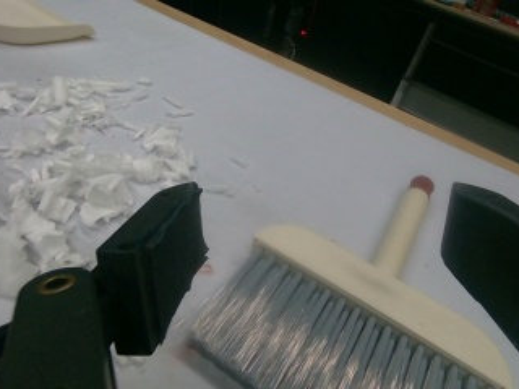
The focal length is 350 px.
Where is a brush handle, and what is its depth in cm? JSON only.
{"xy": [390, 261], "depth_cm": 25.6}
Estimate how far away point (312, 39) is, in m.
1.933
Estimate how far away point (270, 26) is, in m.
1.756
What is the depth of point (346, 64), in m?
1.841
